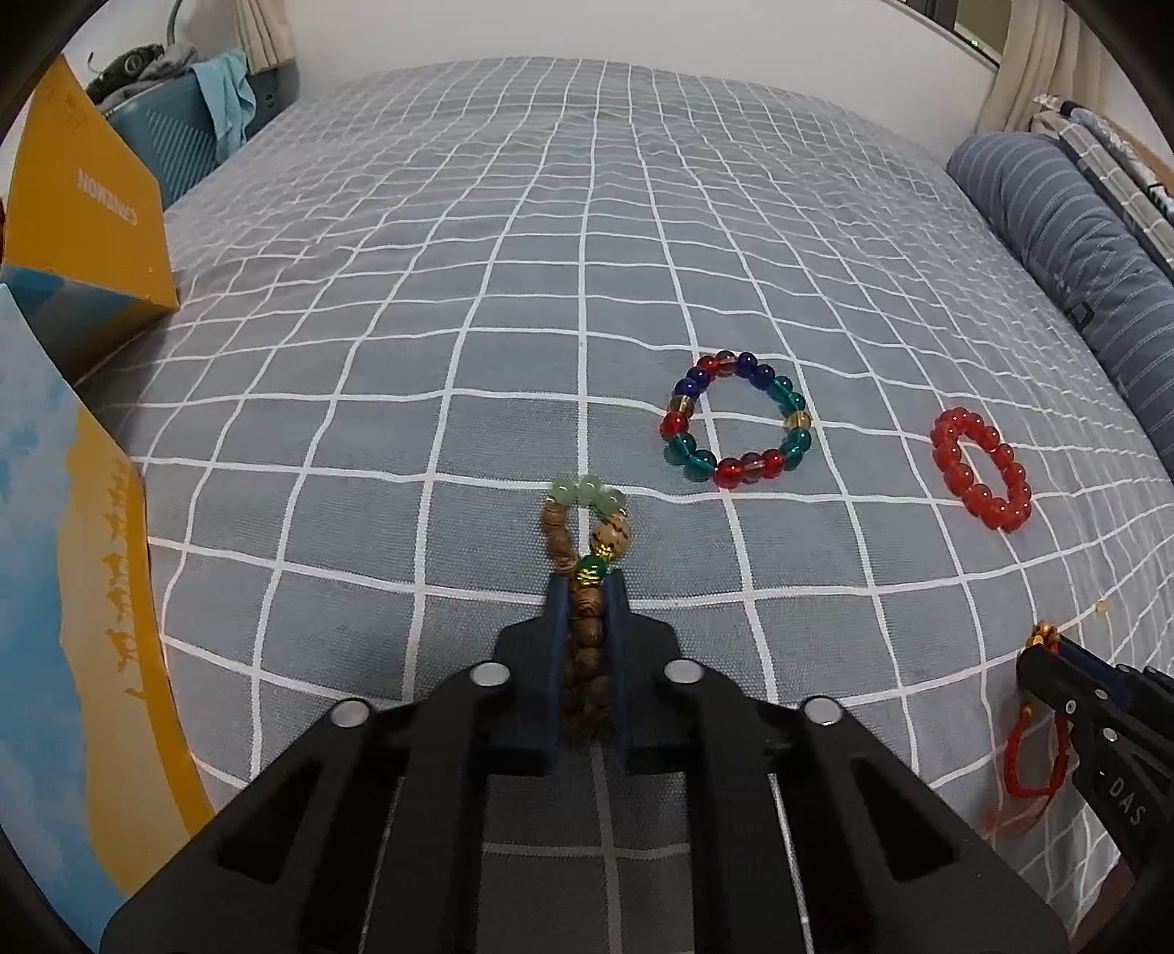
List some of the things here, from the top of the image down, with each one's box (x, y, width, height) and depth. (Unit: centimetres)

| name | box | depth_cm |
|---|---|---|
| multicolored bead bracelet | [660, 350, 152, 139] | 15.2 |
| multicolored bead bracelet | [540, 475, 92, 268] | 10.0 |

